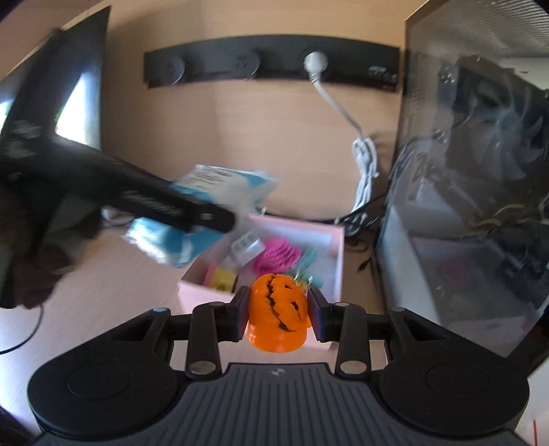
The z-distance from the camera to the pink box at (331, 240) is forty-three centimetres.
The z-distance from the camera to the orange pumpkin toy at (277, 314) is twelve centimetres.
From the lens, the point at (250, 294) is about thirteen centimetres away.
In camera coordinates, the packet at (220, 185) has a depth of twenty centimetres.
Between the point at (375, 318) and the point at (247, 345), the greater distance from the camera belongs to the point at (247, 345).
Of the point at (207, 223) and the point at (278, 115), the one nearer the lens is the point at (207, 223).
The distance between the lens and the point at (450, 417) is three centimetres.
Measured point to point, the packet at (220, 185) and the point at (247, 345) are twenty centimetres apart.
